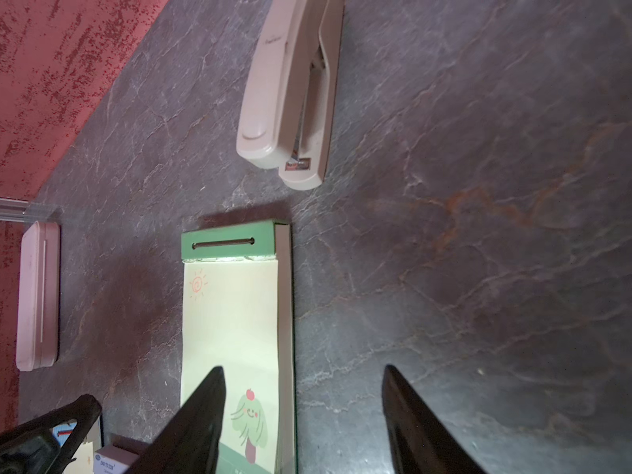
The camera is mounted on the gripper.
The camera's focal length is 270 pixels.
(1) Estimate the distance between the camera and the surface at column 567, row 331. Measure in m. Round it. Answer in a sentence.
Solution: The surface at column 567, row 331 has a depth from the camera of 0.10 meters.
(2) Is it the surface at column 302, row 53 or the surface at column 143, row 292 that's farther from the camera? Answer in a sentence.
Solution: Comparing the surface at column 143, row 292 and the surface at column 302, row 53, the more distant object is the surface at column 143, row 292.
(3) How far from the surface at column 143, row 292 is the surface at column 578, row 428 (m)? Round it. Answer in a sentence.
Solution: The direct distance between the surface at column 578, row 428 and the surface at column 143, row 292 works out to 0.31 meters.
(4) How far is the surface at column 340, row 369 away from the surface at column 302, row 53 (m)? Round it. Answer in a sentence.
Solution: Measured point to point, the surface at column 340, row 369 and the surface at column 302, row 53 are 0.15 meters apart.
(5) How far off is the surface at column 578, row 428 from whoever took this picture (m)? Round it. Answer in a sentence.
Solution: The depth of the surface at column 578, row 428 is 0.10 meters.
(6) From the camera, how far is the surface at column 267, row 144 (m)? Round it. Answer in a sentence.
Solution: Measured from the camera, the surface at column 267, row 144 is 0.12 meters away.
